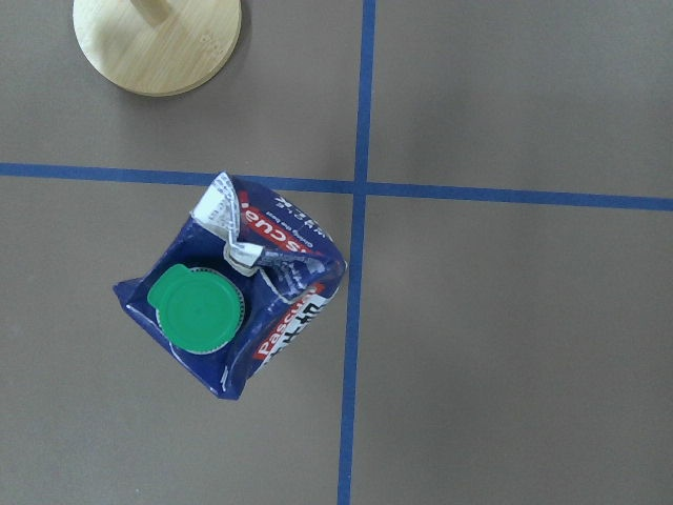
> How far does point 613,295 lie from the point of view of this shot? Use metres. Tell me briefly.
About 0.389 m from the camera.
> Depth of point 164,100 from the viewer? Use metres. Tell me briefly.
About 0.386 m.
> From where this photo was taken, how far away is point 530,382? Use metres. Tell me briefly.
0.388 m or so.
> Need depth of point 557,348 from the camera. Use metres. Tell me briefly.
Somewhere near 0.388 m.
